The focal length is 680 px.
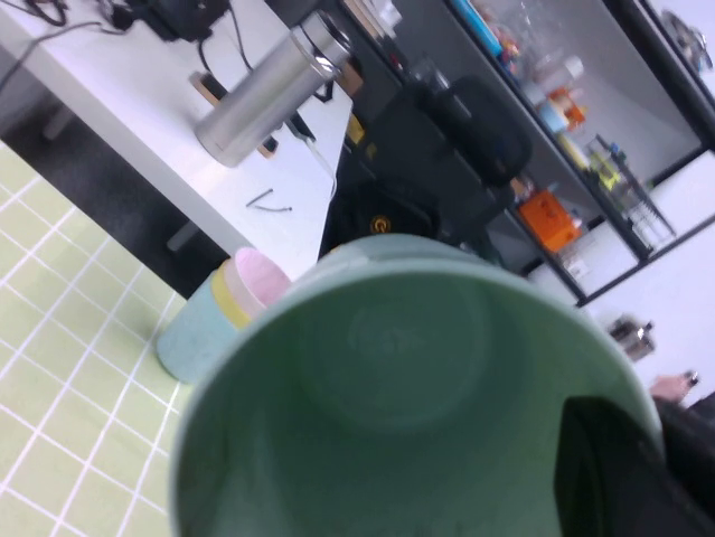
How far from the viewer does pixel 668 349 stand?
2.478 m

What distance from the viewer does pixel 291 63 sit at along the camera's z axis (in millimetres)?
744

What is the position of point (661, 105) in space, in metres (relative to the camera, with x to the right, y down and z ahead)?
(0.955, -0.511, 2.155)

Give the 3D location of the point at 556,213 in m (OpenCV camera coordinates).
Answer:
(0.656, -0.183, 2.249)

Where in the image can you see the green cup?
(392,382)

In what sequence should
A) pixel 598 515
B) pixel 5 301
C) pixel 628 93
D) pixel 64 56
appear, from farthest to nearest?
pixel 628 93 > pixel 64 56 > pixel 5 301 > pixel 598 515

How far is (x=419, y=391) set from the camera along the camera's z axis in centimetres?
18.1

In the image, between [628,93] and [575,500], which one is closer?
[575,500]

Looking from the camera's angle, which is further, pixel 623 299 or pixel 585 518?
pixel 623 299

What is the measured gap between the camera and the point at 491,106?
4.748 ft

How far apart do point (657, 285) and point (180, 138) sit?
81.28 inches

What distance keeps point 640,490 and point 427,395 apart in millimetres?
100

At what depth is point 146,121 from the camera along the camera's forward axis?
72.5 cm

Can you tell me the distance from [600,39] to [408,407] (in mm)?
2172

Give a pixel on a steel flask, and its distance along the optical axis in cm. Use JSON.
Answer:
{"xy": [270, 84], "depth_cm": 76.0}

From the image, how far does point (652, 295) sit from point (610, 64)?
0.827 metres

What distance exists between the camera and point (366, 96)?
1879 mm

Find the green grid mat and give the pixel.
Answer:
(45, 326)

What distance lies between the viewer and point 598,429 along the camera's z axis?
0.331 feet

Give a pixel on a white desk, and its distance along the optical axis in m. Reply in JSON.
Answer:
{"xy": [147, 122], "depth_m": 0.725}

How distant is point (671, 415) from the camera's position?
0.339 ft
